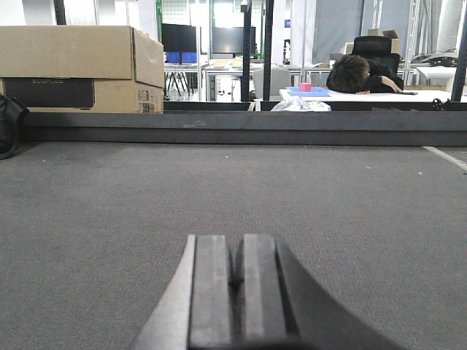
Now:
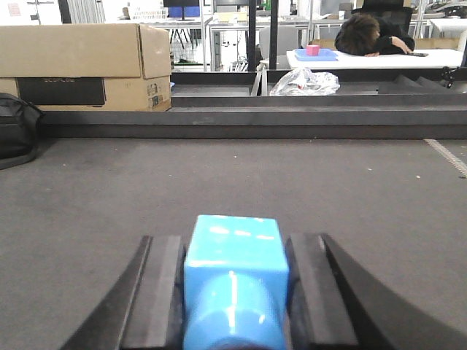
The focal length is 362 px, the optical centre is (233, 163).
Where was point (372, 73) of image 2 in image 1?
[364, 105]
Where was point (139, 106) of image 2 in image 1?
[129, 109]
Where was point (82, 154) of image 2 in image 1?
[64, 154]
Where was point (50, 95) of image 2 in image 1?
[37, 96]
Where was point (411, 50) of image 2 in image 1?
[401, 89]
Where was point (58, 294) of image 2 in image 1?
[13, 266]
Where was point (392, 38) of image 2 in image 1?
[381, 77]
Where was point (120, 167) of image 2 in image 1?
[103, 163]
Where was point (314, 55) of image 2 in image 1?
[307, 91]
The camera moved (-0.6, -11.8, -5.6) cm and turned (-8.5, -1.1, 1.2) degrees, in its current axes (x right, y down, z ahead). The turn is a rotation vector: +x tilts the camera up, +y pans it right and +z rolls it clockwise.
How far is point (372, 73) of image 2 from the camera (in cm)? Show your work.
Match in image 1: (364, 105)
Lens distortion: small
With the camera's turn undone = (364, 105) rotated by (8.5, 1.1, -1.2) degrees = (375, 45)
Parallax in y = 45 − 73 = -28 px
Pixels from centre = 45 − 163 = -118 px
Depth = (focal length × move down − pixels from centre × move ahead) / parallax = (362 × (-11.8) − (-118) × (-5.6)) / (-28) = (-4271.6 − 660.8) / (-28) = -4932.4 / (-28) = 176.2 cm
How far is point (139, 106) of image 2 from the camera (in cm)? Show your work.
Match in image 1: (129, 109)
Lens distortion: small
With the camera's turn undone = (129, 109) rotated by (8.5, 1.1, -1.2) degrees = (131, 55)
Parallax in y = 55 − 106 = -51 px
Pixels from centre = 55 − 163 = -108 px
Depth = (focal length × move down − pixels from centre × move ahead) / parallax = (362 × (-11.8) − (-108) × (-5.6)) / (-51) = (-4271.6 − 604.8) / (-51) = -4876.4 / (-51) = 95.6 cm
